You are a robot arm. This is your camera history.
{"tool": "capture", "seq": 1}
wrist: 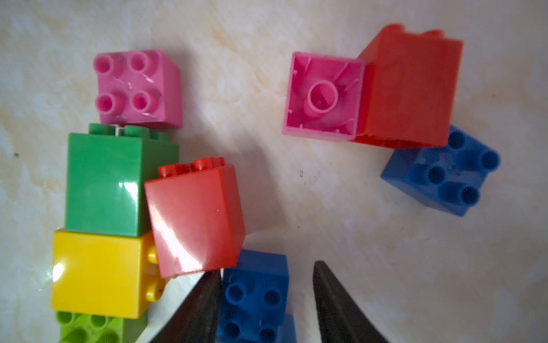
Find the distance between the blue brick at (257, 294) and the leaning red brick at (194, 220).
4.5 cm
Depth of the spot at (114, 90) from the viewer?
9.2 cm
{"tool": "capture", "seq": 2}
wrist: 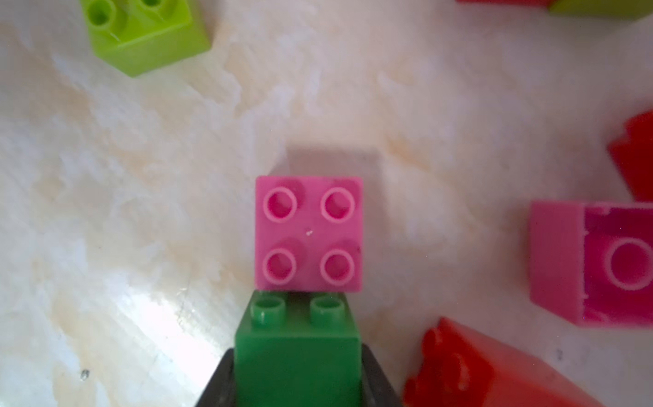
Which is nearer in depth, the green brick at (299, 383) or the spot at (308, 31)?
The green brick at (299, 383)
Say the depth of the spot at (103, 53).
8.6 cm
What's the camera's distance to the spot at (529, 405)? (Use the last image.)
8.4 cm
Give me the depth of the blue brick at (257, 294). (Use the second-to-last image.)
9.0 cm
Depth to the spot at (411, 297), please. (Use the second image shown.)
11.3 cm
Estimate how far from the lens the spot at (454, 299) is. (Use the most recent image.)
11.4 cm
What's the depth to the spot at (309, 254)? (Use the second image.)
8.9 cm
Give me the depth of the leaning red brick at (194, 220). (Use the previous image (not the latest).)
7.9 cm
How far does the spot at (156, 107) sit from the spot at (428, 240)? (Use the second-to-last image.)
15.8 cm
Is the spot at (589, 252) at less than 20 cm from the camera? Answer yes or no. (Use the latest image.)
Yes
